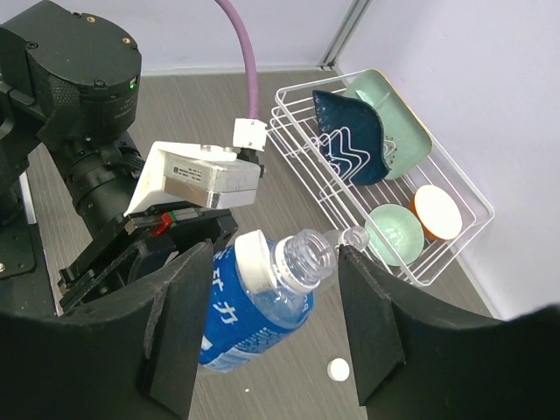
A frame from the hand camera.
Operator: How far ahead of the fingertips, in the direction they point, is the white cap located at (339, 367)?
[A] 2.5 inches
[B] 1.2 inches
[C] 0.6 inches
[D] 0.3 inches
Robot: A
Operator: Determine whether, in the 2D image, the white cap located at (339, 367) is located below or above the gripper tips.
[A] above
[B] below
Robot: B
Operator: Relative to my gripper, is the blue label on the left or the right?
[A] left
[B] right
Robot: A
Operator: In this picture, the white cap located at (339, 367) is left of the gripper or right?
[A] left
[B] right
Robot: B
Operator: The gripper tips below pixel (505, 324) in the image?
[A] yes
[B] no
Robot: B
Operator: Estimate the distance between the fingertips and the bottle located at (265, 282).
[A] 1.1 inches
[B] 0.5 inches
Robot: A
